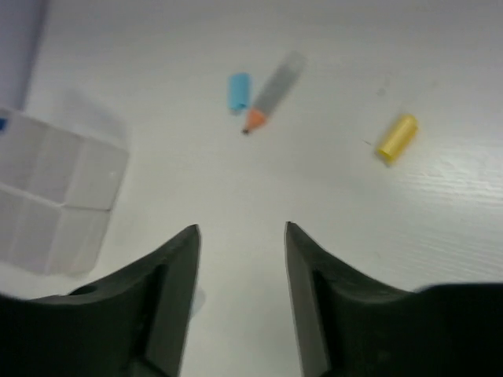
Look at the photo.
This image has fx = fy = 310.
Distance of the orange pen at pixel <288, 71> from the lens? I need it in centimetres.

The camera is 34.0 centimetres from the orange pen at pixel <288, 71>.

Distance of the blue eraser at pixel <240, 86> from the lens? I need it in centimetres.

The camera is 35.8 centimetres from the blue eraser at pixel <240, 86>.

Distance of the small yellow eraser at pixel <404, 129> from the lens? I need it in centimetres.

The camera is 26.6 centimetres from the small yellow eraser at pixel <404, 129>.

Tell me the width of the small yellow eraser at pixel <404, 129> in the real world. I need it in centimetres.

It's about 2.0 centimetres across.

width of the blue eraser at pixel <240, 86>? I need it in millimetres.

25 millimetres, roughly.

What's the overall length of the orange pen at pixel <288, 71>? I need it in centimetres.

Around 10.6 centimetres, longest side.

